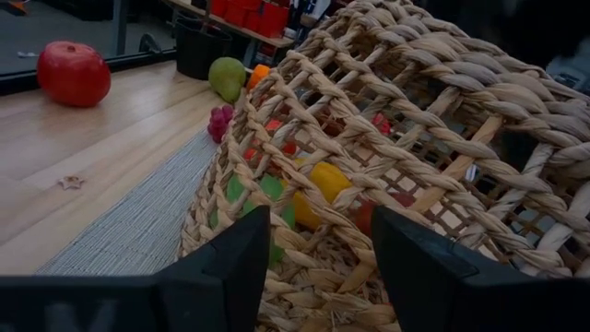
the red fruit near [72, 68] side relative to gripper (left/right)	left
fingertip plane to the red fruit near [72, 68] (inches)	11.5
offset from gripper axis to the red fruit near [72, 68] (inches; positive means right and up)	-11.6, 1.7
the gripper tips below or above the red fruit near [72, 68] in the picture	below
